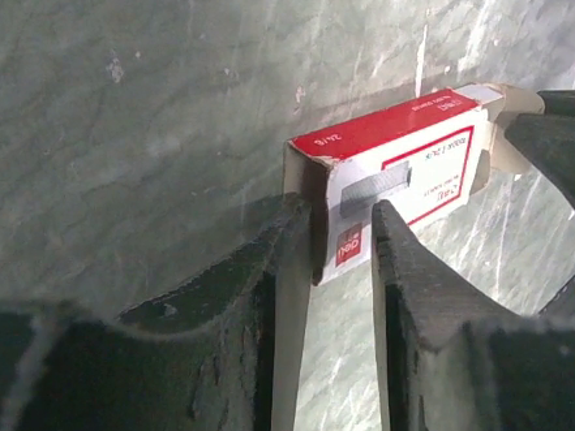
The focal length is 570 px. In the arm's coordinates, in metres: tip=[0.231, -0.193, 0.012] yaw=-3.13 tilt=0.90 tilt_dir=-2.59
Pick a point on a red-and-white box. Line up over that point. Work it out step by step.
Red-and-white box: at (398, 156)
Where the gripper would land: (340, 207)
Offset right in the image: about 0.017 m
Offset up in the image: about 0.011 m
Image right, in the arm's axes = (cos(yaw), sin(yaw)) = (cos(-3.13), sin(-3.13)) = (-1.000, -0.012)
Image up, in the arm's axes = (-sin(yaw), cos(yaw)) = (0.012, -1.000)
Move = offset right * image right + offset up * image up = 0.017 * (-1.000, -0.012) + 0.011 * (0.012, -1.000) = (-0.017, -0.011) m
Goal = tip + move = (0.231, -0.193) + (-0.017, -0.011) = (0.214, -0.204) m
Distance to move = sqrt((-0.017)^2 + (-0.011)^2) = 0.02025 m
Lined up already (within 0.02 m)? 0.02025 >= 0.02, so no
